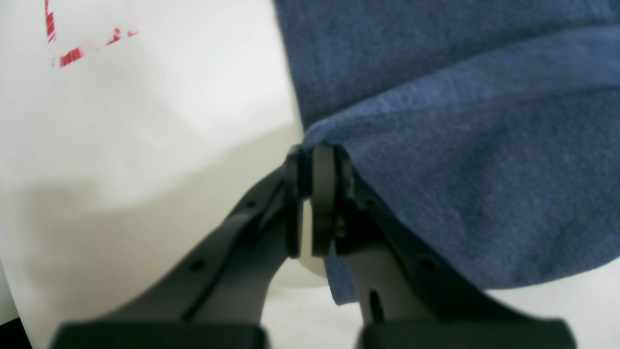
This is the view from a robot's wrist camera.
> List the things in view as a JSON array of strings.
["dark blue cloth", "white surface", "red markings", "black gripper fingers"]
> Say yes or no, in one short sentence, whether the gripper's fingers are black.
Yes, the gripper's fingers are black.
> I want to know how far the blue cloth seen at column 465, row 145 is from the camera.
12.6cm
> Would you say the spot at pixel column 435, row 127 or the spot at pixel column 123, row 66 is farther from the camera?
the spot at pixel column 123, row 66
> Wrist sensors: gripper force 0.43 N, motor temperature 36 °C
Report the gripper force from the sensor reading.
0.43 N
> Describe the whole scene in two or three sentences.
A dark blue piece of fabric lies partly folded on a white surface. Blurry black gripper fingers reach in from the bottom of the view and meet at the edge of the fold. Some red markings are visible on the white surface at the upper left.
